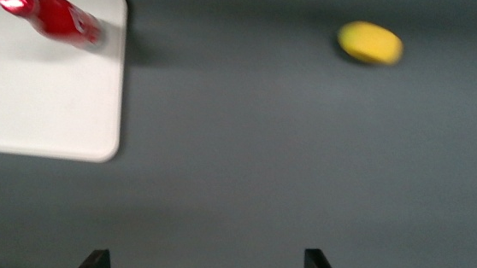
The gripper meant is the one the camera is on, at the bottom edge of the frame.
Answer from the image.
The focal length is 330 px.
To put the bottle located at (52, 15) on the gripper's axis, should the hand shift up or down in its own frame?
Move up.
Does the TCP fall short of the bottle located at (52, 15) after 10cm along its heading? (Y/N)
Y
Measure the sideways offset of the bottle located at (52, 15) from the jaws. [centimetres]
Roughly 18cm left.
